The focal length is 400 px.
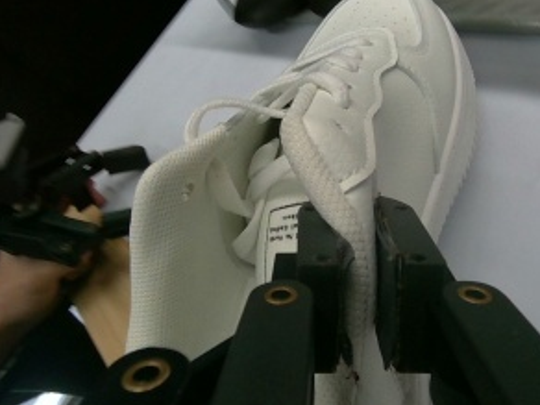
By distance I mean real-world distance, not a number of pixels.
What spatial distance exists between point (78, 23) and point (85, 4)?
53 mm

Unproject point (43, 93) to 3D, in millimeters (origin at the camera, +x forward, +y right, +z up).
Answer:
(1187, -618, 301)

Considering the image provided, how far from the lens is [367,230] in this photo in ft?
0.292

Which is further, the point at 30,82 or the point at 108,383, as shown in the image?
the point at 30,82

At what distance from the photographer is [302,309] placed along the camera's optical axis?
0.220ft

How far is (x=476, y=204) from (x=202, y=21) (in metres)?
0.419

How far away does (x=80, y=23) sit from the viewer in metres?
1.163

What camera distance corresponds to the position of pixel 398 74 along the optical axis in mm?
155

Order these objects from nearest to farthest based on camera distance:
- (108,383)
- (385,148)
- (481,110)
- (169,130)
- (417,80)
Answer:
(108,383)
(385,148)
(417,80)
(481,110)
(169,130)

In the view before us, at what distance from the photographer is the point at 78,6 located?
3.755 ft

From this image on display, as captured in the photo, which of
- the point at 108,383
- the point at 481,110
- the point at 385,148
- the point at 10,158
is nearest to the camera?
the point at 108,383

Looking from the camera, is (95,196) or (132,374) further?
(95,196)

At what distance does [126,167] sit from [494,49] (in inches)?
12.79

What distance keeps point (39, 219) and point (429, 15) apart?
31.4cm

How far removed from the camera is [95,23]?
117.9 centimetres

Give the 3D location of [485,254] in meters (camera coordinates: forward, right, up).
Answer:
(0.181, 0.103, -0.025)

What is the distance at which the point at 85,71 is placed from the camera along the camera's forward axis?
121.7 cm

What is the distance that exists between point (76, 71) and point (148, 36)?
0.747 feet

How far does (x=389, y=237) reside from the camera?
83 mm

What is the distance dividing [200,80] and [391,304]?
0.396 m

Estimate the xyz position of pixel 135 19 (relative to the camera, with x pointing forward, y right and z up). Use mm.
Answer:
(1221, -383, 532)

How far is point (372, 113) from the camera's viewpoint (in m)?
0.124

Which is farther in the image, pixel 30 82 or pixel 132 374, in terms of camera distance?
pixel 30 82
